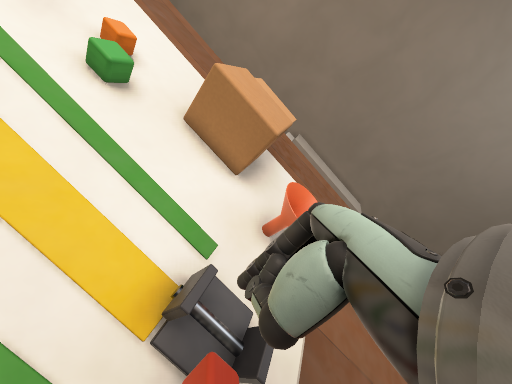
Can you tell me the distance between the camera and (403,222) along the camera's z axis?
176.7 centimetres

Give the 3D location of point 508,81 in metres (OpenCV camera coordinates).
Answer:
(1.541, -0.674, 1.161)

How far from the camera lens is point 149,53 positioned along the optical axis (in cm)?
43.4

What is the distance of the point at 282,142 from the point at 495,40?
59.14 inches

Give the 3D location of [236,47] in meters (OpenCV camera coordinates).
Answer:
(-0.166, -1.227, 1.615)

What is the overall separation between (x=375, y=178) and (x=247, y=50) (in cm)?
155.7

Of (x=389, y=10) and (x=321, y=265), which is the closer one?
(x=321, y=265)

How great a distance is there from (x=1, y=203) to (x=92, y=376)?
0.533 feet

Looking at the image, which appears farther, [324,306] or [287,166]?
[287,166]

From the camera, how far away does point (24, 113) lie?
211 mm

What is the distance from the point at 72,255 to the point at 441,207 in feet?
7.35

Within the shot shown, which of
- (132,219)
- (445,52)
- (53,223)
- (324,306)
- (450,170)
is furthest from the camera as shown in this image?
(450,170)

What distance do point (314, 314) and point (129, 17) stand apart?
0.69 m

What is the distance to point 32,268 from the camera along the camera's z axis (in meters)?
0.16

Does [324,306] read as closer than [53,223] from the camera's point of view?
Yes

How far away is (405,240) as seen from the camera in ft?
0.20

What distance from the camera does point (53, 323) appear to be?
14.9cm

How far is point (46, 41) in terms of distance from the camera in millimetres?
277

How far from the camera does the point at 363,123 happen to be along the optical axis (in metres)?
1.53

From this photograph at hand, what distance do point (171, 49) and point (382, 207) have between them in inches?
77.32

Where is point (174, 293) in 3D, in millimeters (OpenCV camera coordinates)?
(-87, 109, 204)

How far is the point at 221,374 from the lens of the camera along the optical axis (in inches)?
5.38

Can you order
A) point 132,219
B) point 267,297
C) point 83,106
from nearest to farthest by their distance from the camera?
point 267,297, point 132,219, point 83,106
